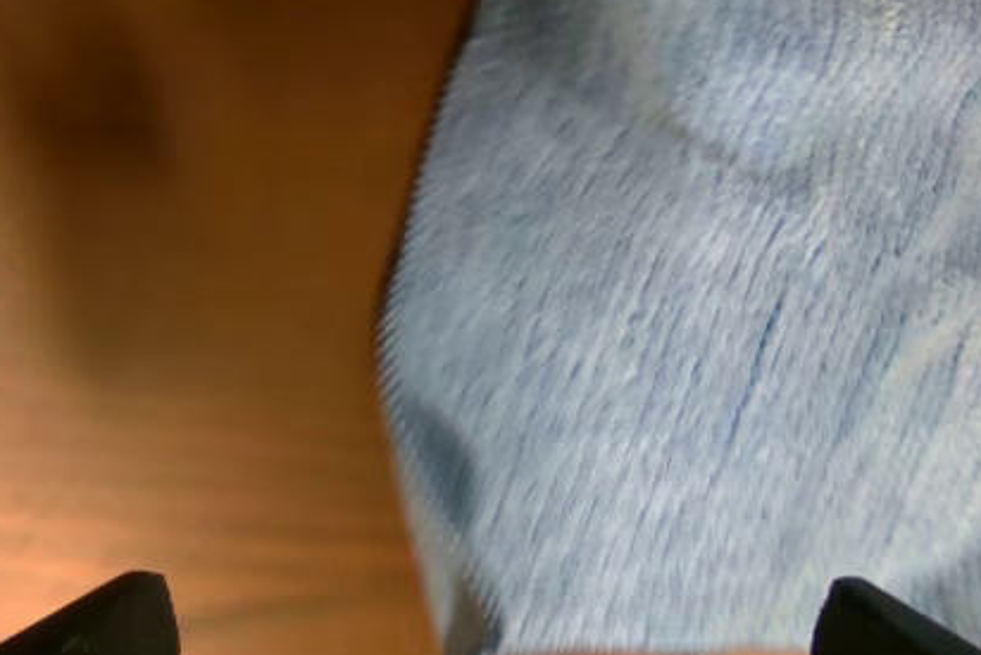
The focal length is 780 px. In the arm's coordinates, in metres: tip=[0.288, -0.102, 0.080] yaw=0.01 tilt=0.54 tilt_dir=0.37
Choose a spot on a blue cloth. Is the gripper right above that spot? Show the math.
Blue cloth: pixel (817, 127)
Going straight down, the gripper lands at: (278, 389)
Offset right in the picture ≈ 0.163 m
Offset up in the picture ≈ 0.057 m
Picture right, in the arm's axes = (cos(yaw), sin(yaw)) = (cos(0.01), sin(0.01)) = (1.000, 0.010)
Picture up, in the arm's axes = (-sin(yaw), cos(yaw)) = (-0.010, 1.000)
Move = offset right × picture right + offset up × picture up = 0.163 × (1.000, 0.010) + 0.057 × (-0.010, 1.000) = (0.162, 0.059) m
Target = tip + move = (0.288, -0.102) + (0.162, 0.059) = (0.450, -0.043) m
Distance to move = √(0.162² + 0.059²) = 0.172 m
Lined up (within 0.02 m)? 0.172 ≥ 0.02, so no
